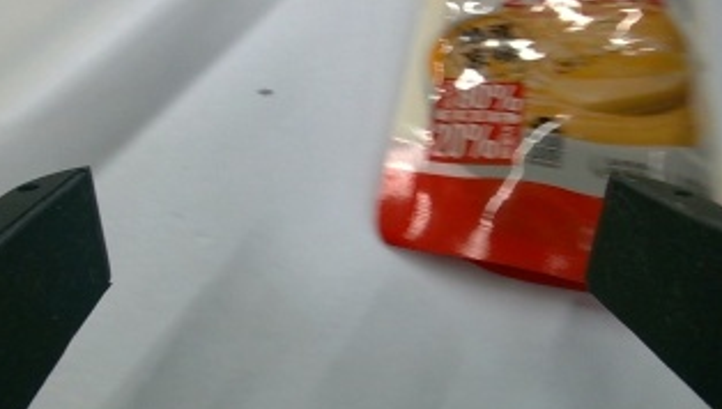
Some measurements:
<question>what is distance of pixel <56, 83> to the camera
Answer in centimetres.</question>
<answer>roughly 14.9 cm</answer>
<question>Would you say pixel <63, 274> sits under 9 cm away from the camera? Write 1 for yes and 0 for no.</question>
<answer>1</answer>
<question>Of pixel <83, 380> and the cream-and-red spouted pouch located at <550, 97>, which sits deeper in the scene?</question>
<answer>the cream-and-red spouted pouch located at <550, 97></answer>
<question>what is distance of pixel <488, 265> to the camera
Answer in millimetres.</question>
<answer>roughly 130 mm</answer>
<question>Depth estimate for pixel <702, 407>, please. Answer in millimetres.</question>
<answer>roughly 123 mm</answer>
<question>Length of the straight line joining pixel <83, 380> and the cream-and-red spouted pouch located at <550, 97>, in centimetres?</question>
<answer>roughly 14.0 cm</answer>
